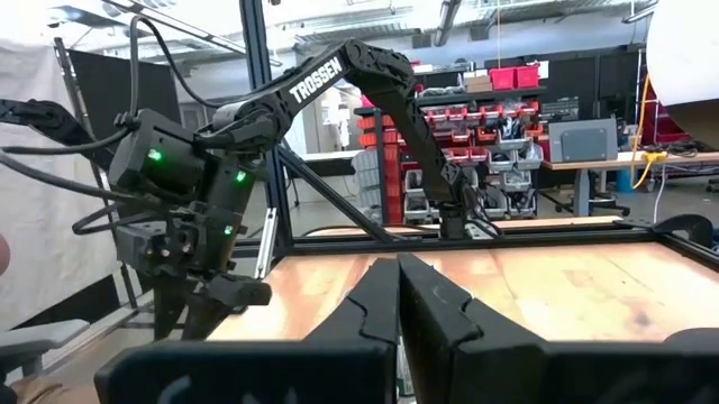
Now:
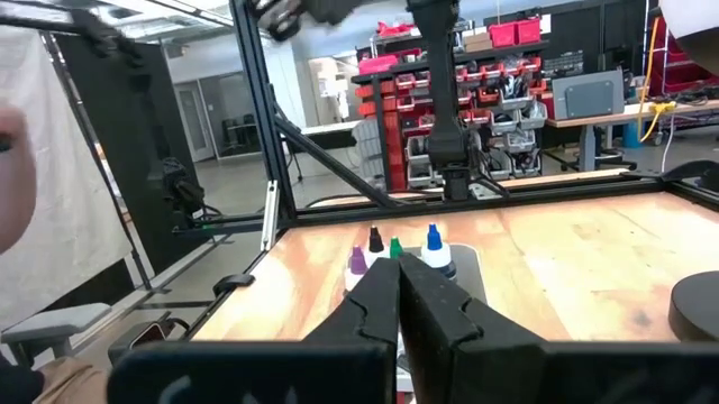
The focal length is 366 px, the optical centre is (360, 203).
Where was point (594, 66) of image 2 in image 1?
[589, 113]
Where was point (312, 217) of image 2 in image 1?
[309, 246]
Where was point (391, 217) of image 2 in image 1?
[386, 251]
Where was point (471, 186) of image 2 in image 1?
[467, 226]
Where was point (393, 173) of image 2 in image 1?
[390, 204]
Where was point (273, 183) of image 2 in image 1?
[272, 211]
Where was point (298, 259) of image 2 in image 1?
[292, 289]
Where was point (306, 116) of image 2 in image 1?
[307, 142]
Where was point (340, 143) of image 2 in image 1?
[339, 171]
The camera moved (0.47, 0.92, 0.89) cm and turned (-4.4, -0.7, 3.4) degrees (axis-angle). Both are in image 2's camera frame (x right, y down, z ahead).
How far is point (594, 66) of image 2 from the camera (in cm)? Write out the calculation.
Match in image 1: (589, 113)
Lens distortion: small
Corrected for the turn = (589, 113) rotated by (4.4, 0.7, -3.4) degrees = (594, 68)
Disparity in y = 68 − 66 = 2 px, too small to triangulate
Depth by eye ≈ 359.0 cm
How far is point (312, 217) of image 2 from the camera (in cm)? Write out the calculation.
Match in image 1: (309, 246)
Lens distortion: small
Corrected for the turn = (309, 246) rotated by (4.4, 0.7, -3.4) degrees = (316, 220)
Disparity in x = 316 − 312 = 4 px, too small to triangulate
Depth by eye ≈ 76.8 cm
